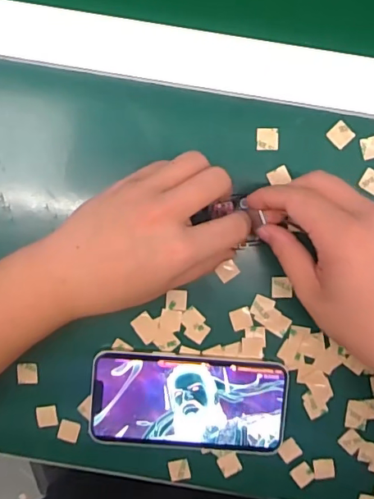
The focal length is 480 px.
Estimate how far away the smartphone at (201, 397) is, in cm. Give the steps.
Opposite edges: (92, 394), (284, 408)
Real size across the view ≈ 14.6 cm
Size in the image = √((284 − 92)² + (408 − 394)²) = 193 px
Distance from the camera = focal length × real size / size in the image = 480 × 14.6 / 193 = 36.3 cm
